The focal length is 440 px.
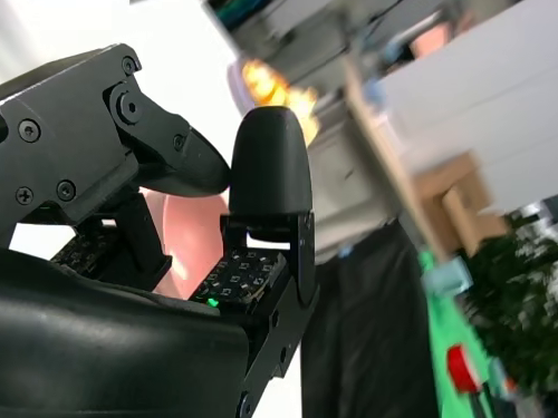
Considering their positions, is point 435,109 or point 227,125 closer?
point 227,125

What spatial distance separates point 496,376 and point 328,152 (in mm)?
1024

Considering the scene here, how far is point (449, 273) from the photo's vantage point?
40.19 inches

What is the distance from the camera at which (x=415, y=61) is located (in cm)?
191.7

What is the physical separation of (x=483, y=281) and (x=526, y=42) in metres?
2.094

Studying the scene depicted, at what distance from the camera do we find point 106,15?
518mm

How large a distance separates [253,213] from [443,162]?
214.8cm

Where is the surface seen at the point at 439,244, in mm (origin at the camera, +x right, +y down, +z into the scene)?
(733, 166, 2050)

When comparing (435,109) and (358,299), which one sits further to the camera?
(435,109)

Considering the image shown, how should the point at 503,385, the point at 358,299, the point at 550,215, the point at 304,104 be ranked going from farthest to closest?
the point at 550,215, the point at 503,385, the point at 358,299, the point at 304,104

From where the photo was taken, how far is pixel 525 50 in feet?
6.142

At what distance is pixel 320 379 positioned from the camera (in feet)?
3.113

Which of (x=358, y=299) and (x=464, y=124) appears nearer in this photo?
(x=358, y=299)

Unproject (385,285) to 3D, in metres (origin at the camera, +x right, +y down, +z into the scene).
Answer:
(0.245, 0.179, 1.024)

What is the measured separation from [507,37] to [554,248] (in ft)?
7.190

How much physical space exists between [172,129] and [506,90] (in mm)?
2157

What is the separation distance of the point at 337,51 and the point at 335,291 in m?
1.287

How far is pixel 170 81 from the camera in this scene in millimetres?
578

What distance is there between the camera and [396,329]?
0.938 meters

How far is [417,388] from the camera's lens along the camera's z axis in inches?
33.09

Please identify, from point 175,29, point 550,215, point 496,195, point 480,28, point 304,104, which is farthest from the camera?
point 550,215

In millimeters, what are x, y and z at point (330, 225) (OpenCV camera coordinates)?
(237, 79, 2047)

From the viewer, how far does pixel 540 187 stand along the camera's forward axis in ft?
7.170
